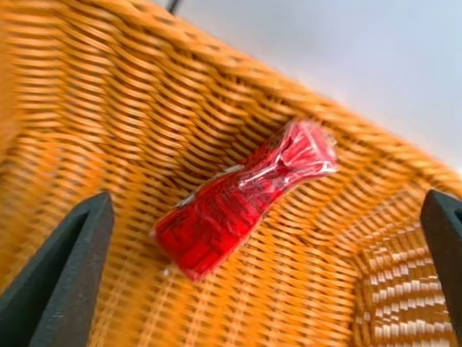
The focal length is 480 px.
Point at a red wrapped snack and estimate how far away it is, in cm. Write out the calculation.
Pixel: (240, 202)
Endpoints: (170, 257), (327, 130)
Span in pixels = sqrt((327 - 170)^2 + (257 - 130)^2) = 202 px
Physical span ≈ 9.3 cm
Distance = focal length * physical span / span in pixels = 480 * 9.3 / 202 = 22.1 cm
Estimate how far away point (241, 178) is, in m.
0.208
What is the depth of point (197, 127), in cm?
25.4
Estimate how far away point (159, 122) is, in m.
0.252
